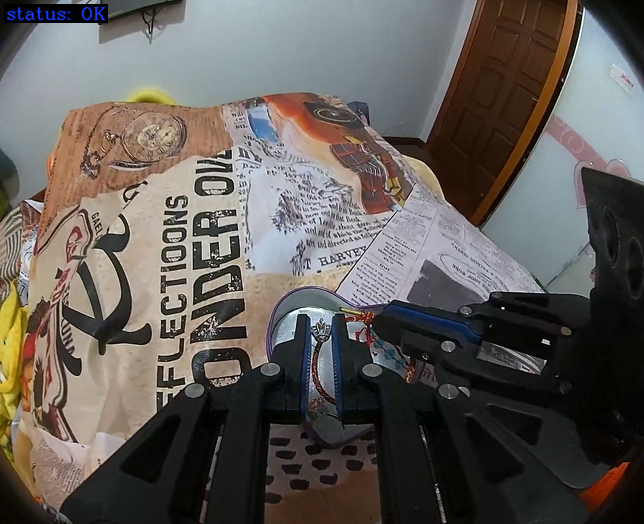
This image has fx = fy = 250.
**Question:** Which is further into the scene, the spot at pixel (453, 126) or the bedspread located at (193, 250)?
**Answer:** The spot at pixel (453, 126).

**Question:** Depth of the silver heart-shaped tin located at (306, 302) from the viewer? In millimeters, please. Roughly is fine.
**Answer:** 158 mm.

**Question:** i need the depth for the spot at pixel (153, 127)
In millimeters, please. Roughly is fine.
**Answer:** 323 mm.

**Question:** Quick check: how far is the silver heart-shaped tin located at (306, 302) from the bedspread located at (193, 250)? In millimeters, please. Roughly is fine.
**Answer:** 105 mm.

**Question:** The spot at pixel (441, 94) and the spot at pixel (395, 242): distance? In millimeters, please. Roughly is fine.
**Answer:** 2044 mm.

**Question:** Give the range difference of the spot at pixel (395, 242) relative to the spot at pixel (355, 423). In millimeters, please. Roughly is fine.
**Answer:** 174 mm.

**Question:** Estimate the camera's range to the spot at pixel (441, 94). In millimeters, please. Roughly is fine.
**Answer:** 1514 mm.

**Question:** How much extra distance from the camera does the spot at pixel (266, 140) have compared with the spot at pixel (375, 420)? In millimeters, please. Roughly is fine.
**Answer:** 374 mm.

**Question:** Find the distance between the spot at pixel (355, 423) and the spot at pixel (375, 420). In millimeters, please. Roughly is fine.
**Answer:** 7 mm.

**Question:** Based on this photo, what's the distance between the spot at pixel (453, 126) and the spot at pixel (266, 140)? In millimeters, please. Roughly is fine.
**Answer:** 1799 mm.

